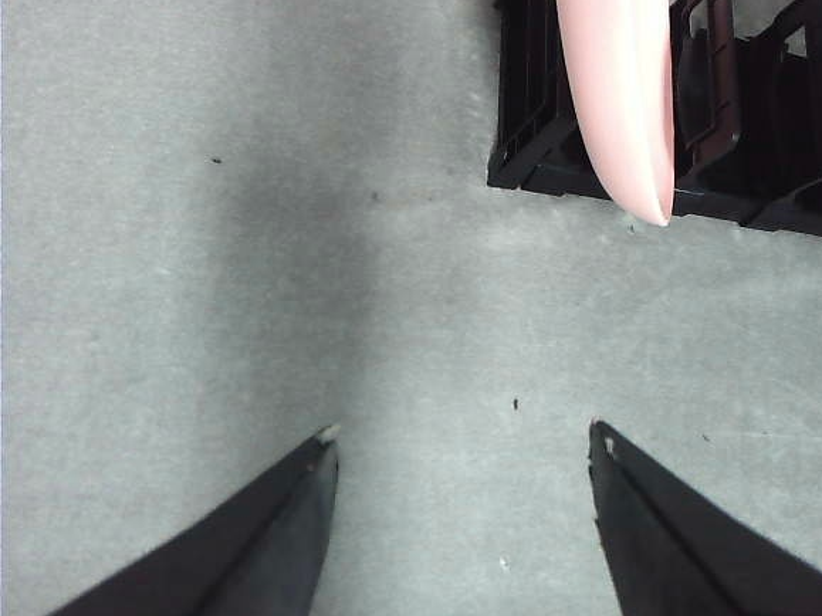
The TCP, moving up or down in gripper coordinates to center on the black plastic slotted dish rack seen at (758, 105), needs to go 3.9 cm up.
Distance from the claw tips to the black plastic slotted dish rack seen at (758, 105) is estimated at 33.7 cm.
